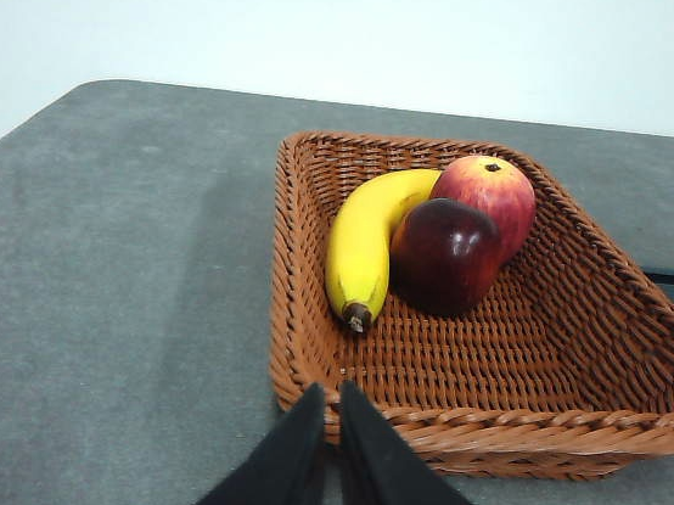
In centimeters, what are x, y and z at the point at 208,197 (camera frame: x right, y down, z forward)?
(-10.5, -4.5, 45.4)

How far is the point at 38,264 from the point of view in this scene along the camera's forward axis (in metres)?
0.351

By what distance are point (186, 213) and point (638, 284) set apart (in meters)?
0.308

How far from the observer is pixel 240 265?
0.373 metres

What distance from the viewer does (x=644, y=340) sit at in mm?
268

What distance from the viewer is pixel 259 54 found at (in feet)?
2.227

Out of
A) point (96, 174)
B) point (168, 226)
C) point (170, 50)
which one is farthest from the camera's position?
point (170, 50)

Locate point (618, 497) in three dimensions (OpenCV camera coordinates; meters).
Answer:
(0.127, 0.110, 0.248)

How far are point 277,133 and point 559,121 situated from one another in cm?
37.9

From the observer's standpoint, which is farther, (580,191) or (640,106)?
(640,106)

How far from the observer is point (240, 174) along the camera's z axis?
0.497 meters

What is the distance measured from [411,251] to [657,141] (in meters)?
0.554

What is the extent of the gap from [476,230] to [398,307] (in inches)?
2.57

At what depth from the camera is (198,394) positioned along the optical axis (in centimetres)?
27.3

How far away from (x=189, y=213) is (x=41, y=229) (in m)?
0.101

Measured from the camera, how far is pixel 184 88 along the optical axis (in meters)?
0.697

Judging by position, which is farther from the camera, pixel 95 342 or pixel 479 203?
pixel 479 203

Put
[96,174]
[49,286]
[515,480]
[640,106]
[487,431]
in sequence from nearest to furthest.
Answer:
[487,431] → [515,480] → [49,286] → [96,174] → [640,106]

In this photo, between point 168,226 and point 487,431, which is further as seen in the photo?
point 168,226

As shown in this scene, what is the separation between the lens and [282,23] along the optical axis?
66.1 cm

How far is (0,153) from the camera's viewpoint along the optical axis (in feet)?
1.578

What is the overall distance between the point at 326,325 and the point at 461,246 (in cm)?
8.6

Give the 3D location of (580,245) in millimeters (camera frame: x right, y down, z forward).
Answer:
(145, -4, 330)
